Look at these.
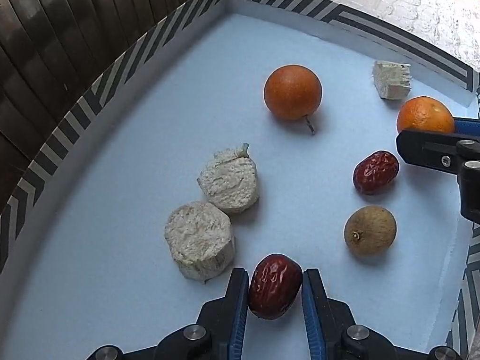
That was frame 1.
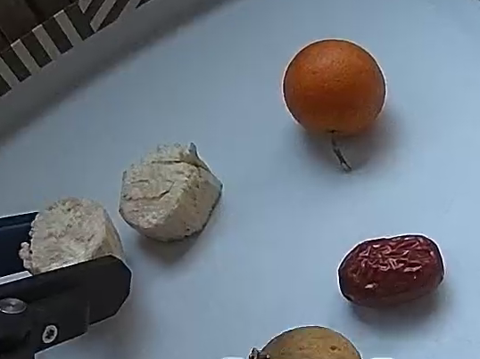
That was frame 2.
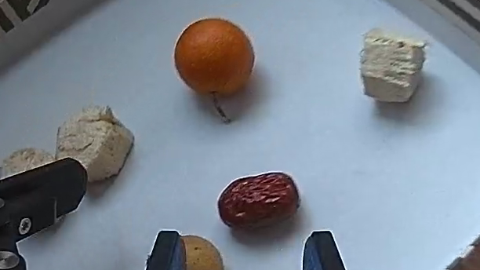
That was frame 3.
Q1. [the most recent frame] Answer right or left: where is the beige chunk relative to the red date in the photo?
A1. left

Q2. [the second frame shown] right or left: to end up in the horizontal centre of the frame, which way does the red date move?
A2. left

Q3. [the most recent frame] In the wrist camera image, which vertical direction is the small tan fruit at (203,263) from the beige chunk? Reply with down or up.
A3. down

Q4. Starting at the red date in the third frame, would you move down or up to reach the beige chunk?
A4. up

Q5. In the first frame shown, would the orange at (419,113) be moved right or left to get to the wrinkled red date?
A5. left

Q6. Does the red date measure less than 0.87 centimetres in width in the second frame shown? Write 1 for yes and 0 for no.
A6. 0

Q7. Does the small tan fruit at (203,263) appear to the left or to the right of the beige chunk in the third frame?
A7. right

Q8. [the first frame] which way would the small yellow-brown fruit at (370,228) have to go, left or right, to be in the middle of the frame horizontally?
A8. left

